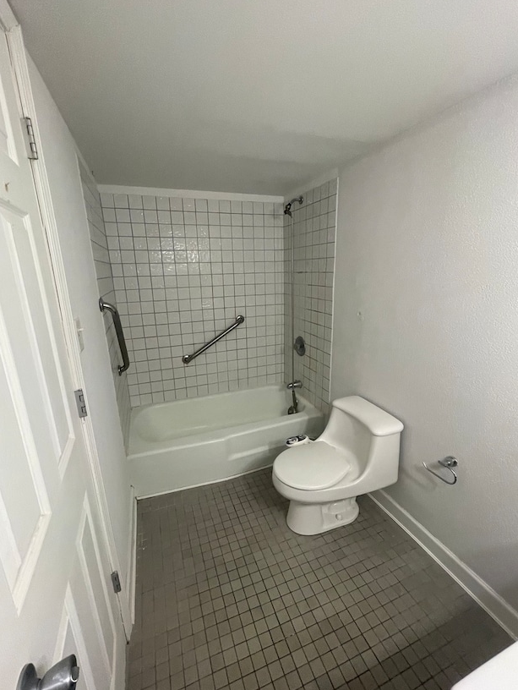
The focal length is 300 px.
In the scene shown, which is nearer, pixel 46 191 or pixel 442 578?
pixel 46 191

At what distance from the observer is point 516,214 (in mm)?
1035

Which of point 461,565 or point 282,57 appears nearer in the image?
point 282,57

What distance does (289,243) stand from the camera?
2.56 metres

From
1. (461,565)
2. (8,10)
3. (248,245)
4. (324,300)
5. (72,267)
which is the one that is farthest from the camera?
(248,245)

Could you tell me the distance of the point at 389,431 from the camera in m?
1.53

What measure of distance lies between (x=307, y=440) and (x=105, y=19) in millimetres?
1923

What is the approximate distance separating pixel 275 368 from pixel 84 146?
2170 millimetres

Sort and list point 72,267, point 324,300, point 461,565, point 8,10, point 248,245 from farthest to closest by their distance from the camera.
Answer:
point 248,245 > point 324,300 > point 461,565 > point 72,267 > point 8,10

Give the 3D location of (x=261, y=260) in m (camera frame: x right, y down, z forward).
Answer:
(0.02, -0.74, 2.63)

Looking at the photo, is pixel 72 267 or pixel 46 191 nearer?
pixel 46 191

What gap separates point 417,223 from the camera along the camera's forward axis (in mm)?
1395

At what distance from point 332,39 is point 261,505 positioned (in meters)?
2.09

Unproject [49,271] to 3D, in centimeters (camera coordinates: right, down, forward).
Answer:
(-56, -20, 80)

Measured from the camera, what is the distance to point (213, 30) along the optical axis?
77 centimetres

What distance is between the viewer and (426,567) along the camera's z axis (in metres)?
1.45

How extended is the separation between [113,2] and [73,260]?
695mm

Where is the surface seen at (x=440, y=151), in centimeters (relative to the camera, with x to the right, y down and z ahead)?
(75, -80, 125)

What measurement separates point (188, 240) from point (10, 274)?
1.95 m

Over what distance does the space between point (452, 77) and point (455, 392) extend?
1.15 m

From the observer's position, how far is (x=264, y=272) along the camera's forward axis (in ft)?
8.72

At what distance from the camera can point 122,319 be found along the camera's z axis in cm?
230

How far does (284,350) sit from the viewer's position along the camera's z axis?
291 cm
